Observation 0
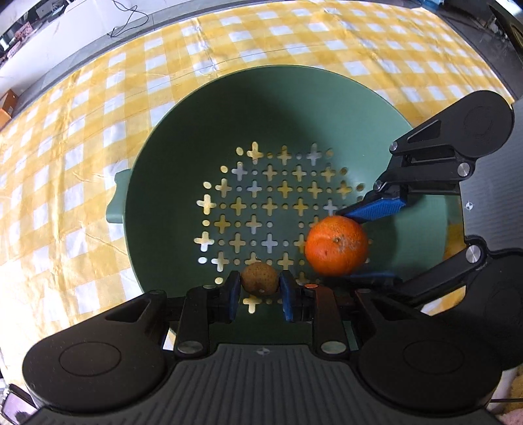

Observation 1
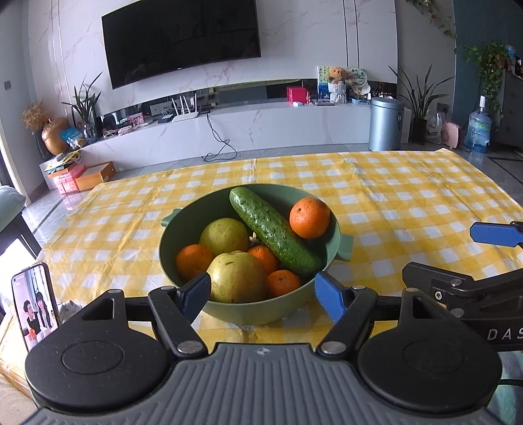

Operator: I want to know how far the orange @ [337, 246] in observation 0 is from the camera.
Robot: 14.7 centimetres.
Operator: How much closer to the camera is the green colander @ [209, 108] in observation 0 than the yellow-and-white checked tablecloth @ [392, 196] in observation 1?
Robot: 26.9 centimetres.
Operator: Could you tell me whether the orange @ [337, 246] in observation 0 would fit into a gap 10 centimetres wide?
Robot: Yes.
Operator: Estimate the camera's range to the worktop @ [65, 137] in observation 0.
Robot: 23.4 centimetres.
